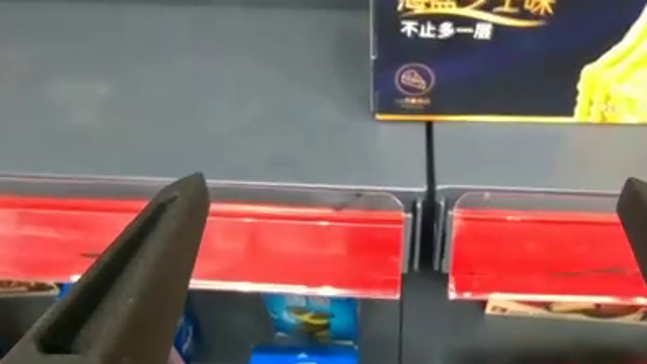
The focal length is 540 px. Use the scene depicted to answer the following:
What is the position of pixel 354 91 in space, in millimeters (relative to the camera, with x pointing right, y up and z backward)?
(16, 44, -264)

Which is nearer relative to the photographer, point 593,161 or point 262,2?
point 593,161

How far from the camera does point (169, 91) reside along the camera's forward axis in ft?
0.907

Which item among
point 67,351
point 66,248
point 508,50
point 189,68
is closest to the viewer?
point 67,351

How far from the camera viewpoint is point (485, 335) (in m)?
0.587

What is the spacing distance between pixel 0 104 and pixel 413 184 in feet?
0.682

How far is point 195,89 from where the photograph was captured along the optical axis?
0.276 m

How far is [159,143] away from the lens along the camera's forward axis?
251 mm

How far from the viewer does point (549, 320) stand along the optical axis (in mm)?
589

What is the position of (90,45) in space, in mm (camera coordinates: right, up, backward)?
(-126, 74, -311)

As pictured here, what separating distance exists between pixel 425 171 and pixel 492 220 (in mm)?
35

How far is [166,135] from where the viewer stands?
0.254 m

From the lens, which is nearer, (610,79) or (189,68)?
(610,79)

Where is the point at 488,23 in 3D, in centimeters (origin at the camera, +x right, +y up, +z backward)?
(6.4, 6.1, -20.3)

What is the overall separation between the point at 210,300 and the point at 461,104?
1.596ft

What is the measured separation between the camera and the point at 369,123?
0.246m

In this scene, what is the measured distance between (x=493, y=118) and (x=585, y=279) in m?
0.079

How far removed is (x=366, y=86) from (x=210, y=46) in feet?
0.303

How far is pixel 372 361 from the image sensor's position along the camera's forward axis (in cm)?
58.2

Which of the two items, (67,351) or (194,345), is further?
(194,345)

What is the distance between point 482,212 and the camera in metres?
0.207

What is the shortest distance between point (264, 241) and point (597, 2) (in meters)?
0.159

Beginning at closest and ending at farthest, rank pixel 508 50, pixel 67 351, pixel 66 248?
pixel 67 351
pixel 508 50
pixel 66 248
